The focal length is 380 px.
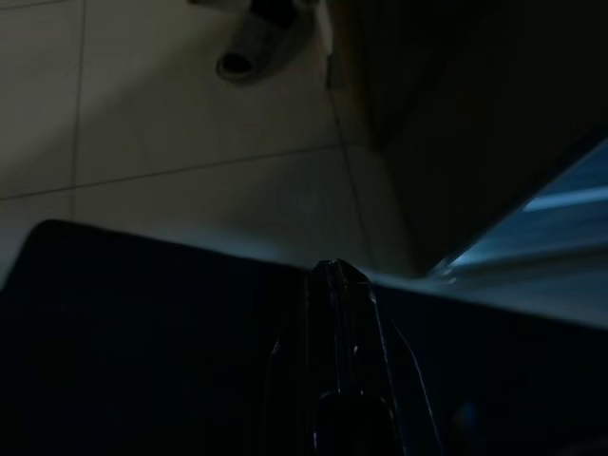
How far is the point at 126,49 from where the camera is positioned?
0.92 metres

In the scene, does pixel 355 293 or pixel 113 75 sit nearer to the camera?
pixel 355 293

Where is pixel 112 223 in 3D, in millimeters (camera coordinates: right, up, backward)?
(-407, 9, -790)

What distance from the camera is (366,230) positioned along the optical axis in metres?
0.74

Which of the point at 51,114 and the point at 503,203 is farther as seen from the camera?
the point at 51,114

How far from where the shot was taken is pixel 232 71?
87.2 centimetres

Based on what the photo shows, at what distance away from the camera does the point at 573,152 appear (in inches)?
11.09

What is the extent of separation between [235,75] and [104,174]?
36.7cm

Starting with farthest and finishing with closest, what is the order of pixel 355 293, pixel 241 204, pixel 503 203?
pixel 241 204 → pixel 503 203 → pixel 355 293

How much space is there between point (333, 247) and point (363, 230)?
0.223ft

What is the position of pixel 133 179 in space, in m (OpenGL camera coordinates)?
(-0.375, 0.107, -0.819)

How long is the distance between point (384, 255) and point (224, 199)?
1.152 feet

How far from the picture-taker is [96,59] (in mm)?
912

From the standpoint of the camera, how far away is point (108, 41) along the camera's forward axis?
3.047 ft

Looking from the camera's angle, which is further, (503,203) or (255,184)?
(255,184)

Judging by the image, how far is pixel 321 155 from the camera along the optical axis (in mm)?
820

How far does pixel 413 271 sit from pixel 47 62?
0.99 m

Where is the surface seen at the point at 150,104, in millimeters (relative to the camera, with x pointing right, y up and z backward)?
(-359, 288, -869)

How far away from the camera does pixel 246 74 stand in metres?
0.87

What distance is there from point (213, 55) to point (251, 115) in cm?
19.8

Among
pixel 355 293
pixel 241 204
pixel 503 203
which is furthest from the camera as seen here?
pixel 241 204

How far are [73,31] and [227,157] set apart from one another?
1.808 feet

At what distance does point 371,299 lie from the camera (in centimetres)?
8.5
